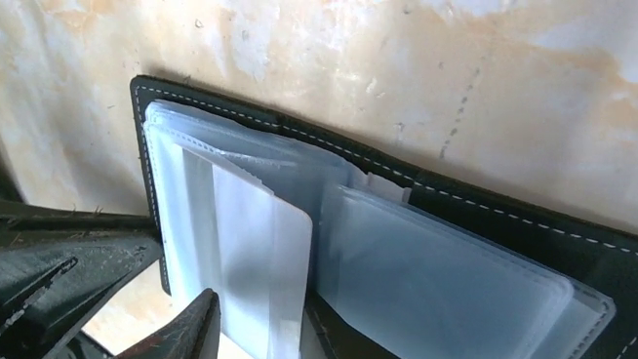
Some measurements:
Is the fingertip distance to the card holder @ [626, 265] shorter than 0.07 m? No.
